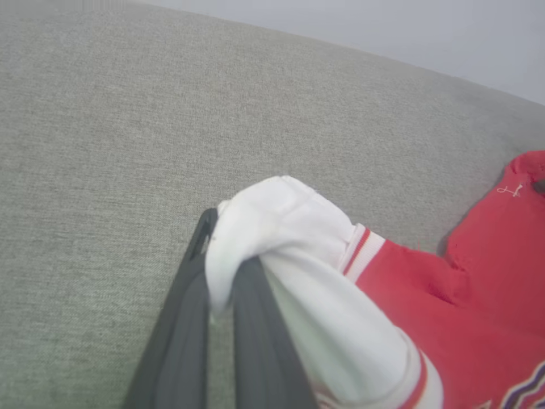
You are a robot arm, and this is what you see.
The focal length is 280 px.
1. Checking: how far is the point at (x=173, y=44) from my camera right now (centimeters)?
approximately 25.7 centimeters
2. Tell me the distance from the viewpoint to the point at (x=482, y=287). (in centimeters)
approximately 20.0 centimeters
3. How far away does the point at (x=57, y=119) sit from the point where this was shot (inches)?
approximately 6.5 inches
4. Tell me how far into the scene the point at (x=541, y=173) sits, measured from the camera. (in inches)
approximately 11.2 inches
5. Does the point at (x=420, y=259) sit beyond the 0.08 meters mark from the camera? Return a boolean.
true
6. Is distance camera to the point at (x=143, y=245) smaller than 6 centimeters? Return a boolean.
false
